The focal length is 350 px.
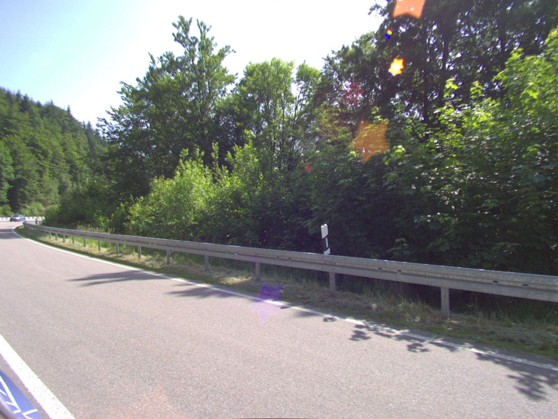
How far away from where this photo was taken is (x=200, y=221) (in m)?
16.0

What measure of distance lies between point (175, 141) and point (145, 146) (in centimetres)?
908

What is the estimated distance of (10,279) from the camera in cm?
832

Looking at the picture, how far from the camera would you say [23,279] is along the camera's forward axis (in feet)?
27.3

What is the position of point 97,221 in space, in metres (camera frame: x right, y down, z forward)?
(-14.48, 0.90, 27.78)

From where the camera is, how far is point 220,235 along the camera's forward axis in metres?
14.7

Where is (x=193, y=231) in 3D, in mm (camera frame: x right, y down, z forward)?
(-4038, 1000, 16451)

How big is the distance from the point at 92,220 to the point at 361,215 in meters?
25.3

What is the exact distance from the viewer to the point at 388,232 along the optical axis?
8207mm

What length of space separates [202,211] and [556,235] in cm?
1259

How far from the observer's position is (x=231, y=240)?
1364 cm

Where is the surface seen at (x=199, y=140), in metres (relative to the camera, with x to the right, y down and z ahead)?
(-7.79, -6.53, 34.05)

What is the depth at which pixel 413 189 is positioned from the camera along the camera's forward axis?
8.13 metres

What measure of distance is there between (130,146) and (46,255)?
87.3ft

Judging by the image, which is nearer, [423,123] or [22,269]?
[423,123]

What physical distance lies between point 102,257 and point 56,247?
6357 mm

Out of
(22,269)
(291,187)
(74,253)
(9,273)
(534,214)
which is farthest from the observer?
(74,253)

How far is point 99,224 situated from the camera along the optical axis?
2619 cm

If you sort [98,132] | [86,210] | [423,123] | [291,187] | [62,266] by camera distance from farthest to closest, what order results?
[98,132], [86,210], [291,187], [62,266], [423,123]

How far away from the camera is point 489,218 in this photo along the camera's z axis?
6.48m

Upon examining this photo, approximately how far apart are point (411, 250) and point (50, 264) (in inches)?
427

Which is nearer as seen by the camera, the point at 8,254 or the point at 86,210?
the point at 8,254
